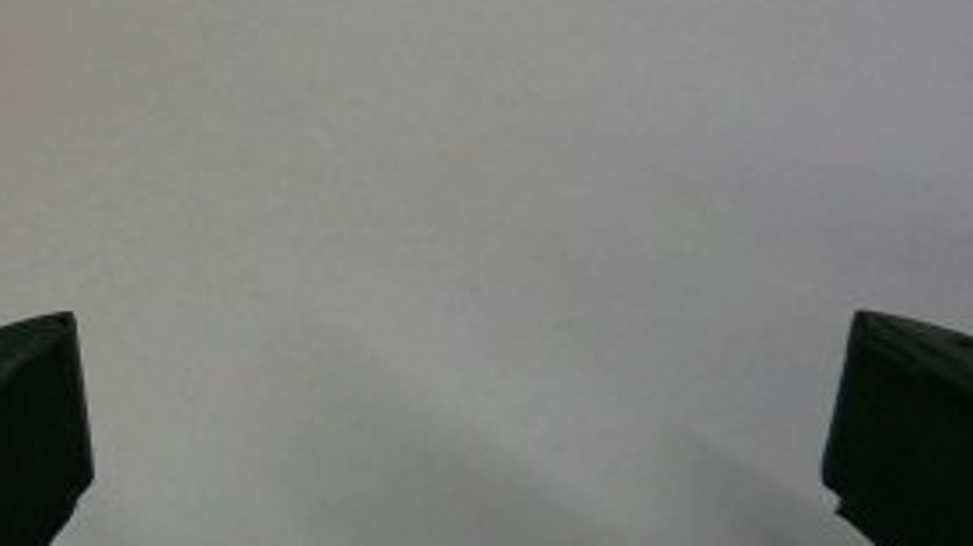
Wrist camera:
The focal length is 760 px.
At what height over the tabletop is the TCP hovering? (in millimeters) 23
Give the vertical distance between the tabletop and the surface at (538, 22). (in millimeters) 0
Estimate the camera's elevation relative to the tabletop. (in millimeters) 117
